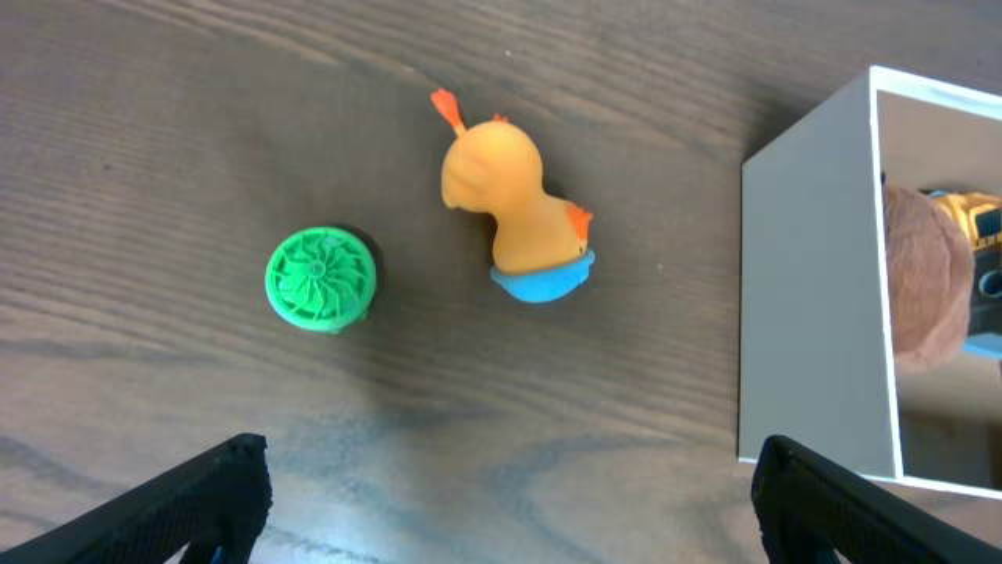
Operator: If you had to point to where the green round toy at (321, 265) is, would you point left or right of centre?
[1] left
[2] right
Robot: [1]
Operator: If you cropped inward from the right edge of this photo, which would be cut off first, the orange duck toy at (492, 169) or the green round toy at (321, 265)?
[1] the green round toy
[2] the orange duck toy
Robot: [2]
